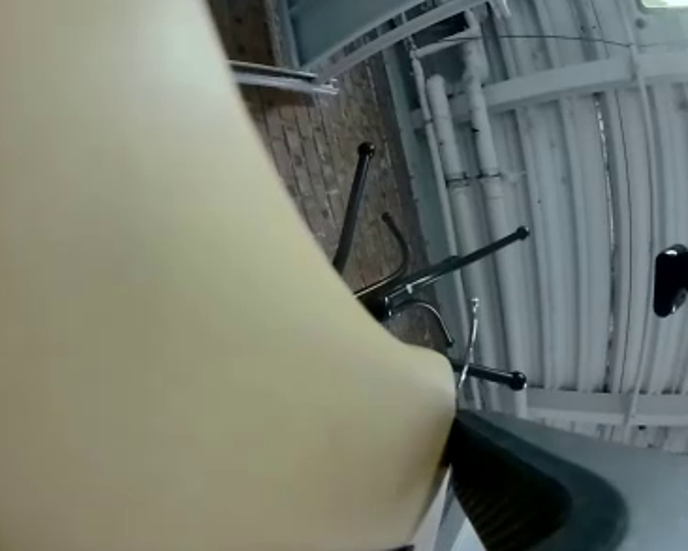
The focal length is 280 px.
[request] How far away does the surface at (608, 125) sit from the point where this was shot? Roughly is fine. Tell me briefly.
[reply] The surface at (608, 125) sits about 89 cm away.
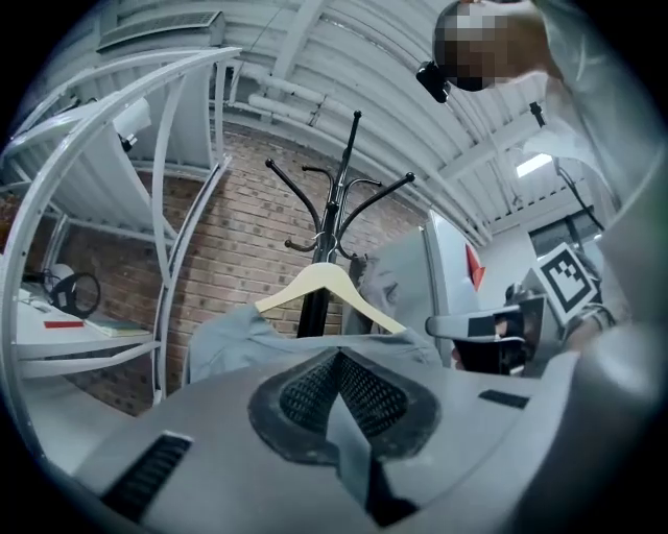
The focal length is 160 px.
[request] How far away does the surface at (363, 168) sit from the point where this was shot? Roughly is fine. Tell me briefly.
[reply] The surface at (363, 168) sits about 134 cm away.
